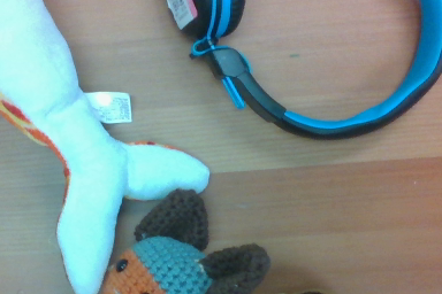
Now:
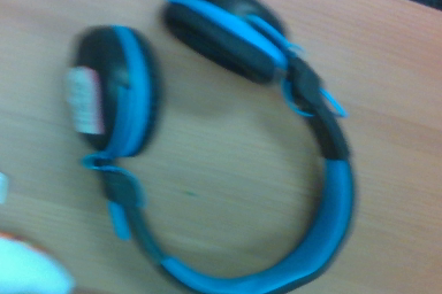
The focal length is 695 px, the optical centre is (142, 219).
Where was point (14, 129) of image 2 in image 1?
[127, 55]
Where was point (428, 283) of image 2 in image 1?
out of view
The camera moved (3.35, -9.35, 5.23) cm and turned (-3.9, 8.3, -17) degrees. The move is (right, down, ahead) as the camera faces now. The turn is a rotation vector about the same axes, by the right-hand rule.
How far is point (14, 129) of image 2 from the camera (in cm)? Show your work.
In image 1: (127, 55)
Lens distortion: small
Without the rotation = (127, 55) rotated by (3.9, -8.3, 17) degrees = (83, -9)
Disparity in y = -9 - 129 = -138 px
Pixels from centre = -9 - 219 = -228 px
Depth = (focal length * move down - pixels from centre * move ahead) / disparity = (695 * (-9.35) - (-228) * 5.23) / (-138) = (-6498.25 - (-1192.44)) / (-138) = -5305.81 / (-138) = 38.4 cm
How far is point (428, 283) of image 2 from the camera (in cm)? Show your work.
In image 1: out of view, so can't triangulate
Depth by eye: about 43.8 cm
